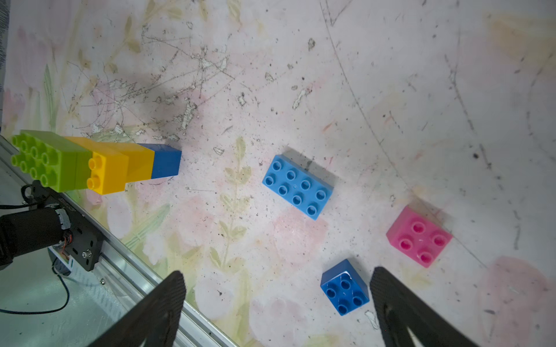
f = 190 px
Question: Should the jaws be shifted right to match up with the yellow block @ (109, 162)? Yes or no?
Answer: no

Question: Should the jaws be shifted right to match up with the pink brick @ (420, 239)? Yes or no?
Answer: yes

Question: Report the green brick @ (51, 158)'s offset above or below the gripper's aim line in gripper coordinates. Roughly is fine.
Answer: up by 0.03 meters

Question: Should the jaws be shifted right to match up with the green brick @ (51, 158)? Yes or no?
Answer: no

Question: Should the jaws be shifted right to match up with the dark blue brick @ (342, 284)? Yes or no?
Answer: yes

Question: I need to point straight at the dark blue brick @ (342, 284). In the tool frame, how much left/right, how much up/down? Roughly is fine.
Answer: right by 0.06 meters and down by 0.08 meters

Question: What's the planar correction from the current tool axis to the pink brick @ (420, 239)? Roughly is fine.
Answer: right by 0.11 meters and down by 0.03 meters

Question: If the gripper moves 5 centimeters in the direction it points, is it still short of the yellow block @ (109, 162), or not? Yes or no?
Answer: yes

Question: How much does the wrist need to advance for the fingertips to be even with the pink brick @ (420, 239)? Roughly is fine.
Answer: approximately 0.05 meters

